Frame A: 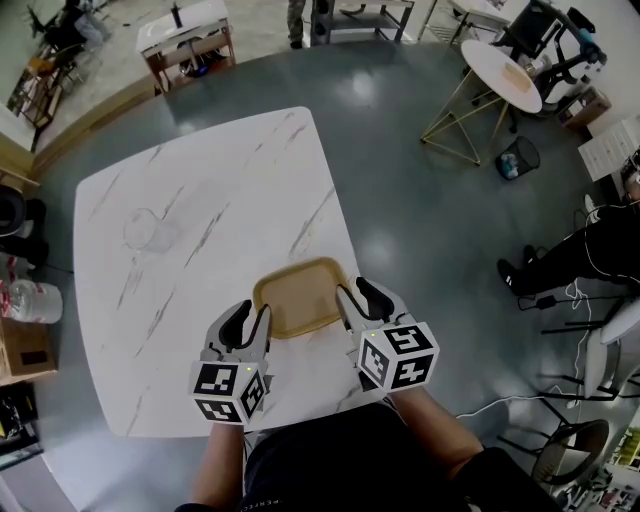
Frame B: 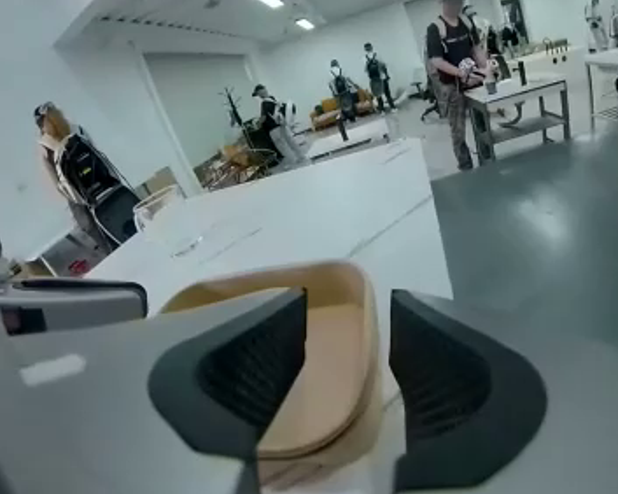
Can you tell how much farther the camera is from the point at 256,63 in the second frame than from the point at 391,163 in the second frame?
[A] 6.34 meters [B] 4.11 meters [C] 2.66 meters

B

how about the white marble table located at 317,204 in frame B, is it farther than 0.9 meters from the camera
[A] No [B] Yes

A

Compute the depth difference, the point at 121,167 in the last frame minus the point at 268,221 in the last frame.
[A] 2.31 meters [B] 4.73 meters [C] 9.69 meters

A

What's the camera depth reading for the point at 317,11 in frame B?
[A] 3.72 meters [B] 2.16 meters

A

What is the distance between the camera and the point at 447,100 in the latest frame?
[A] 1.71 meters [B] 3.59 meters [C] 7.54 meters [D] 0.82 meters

A

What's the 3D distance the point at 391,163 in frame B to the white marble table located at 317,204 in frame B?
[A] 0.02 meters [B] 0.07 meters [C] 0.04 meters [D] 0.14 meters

D

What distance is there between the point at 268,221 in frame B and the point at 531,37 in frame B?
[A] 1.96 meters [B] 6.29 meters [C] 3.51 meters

B

